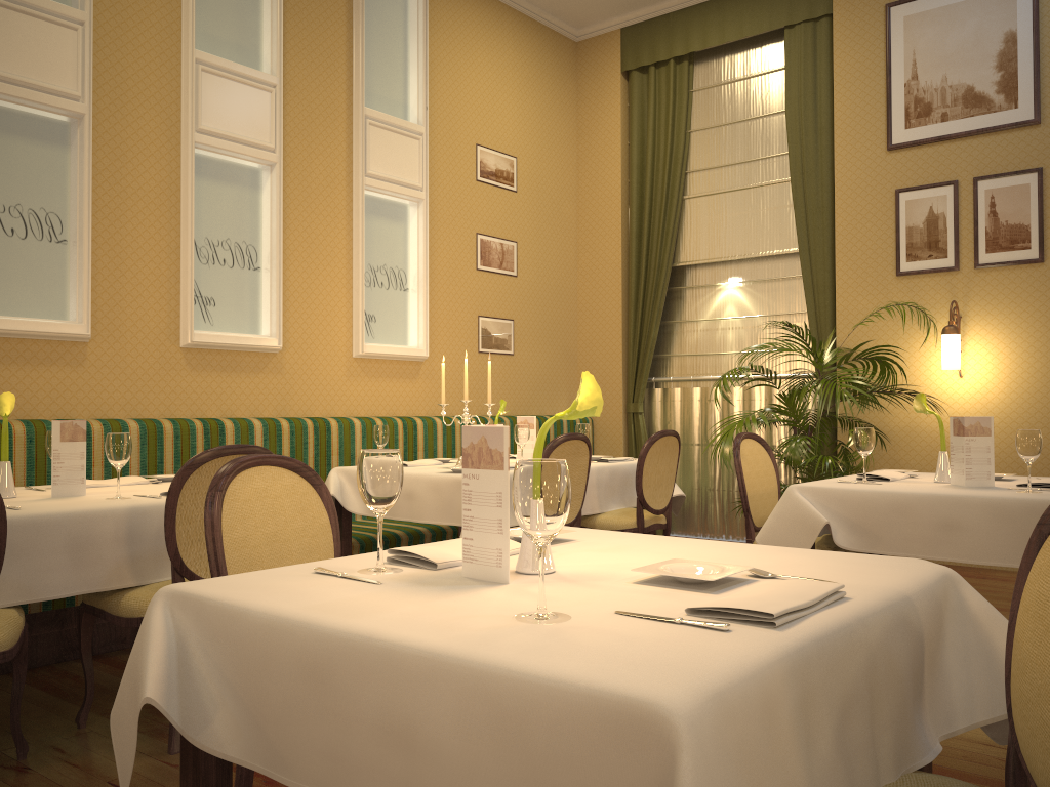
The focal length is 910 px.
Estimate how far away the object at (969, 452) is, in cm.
359.7
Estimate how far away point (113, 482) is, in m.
3.749
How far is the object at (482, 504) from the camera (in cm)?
165.8
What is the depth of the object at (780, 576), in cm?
160.0
